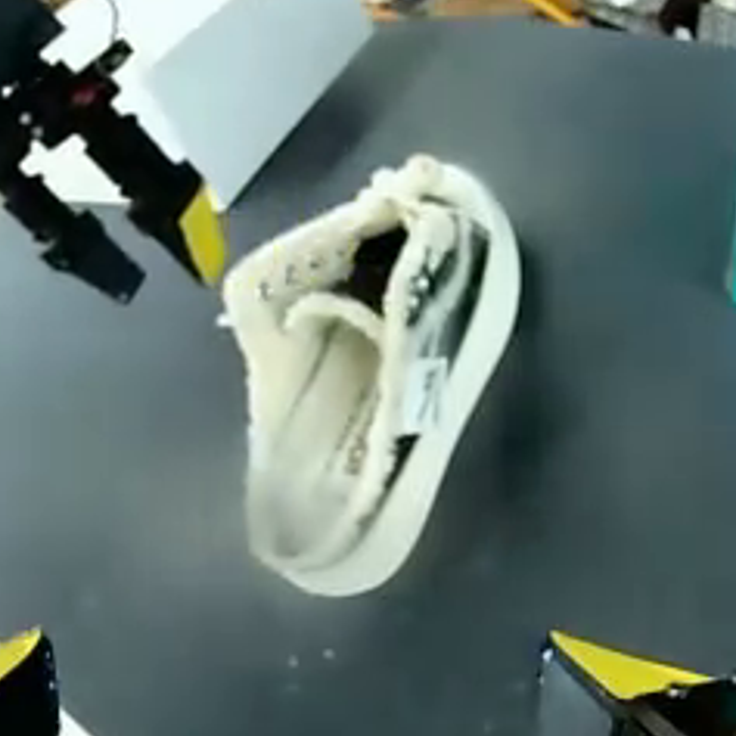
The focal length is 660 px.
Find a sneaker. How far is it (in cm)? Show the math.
Location: (371, 315)
Opposite edges: (224, 308), (467, 419)
Size in the image = sqrt((467 - 224)**2 + (419 - 308)**2) = 267 px
Actual size ~ 12.6 cm
Depth = focal length * actual size / size in the image = 660 * 12.6 / 267 = 31.1 cm
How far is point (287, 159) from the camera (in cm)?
52.6
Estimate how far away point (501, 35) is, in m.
0.527
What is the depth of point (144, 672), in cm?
32.7
